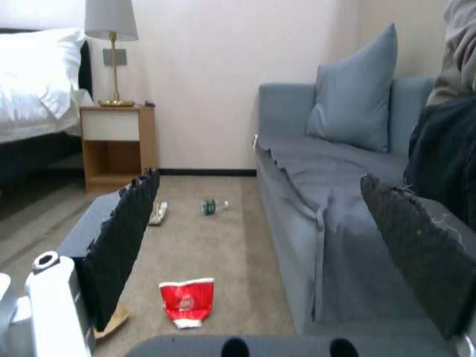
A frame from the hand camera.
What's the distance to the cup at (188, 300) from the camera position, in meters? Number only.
0.742
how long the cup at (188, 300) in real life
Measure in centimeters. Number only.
15.2
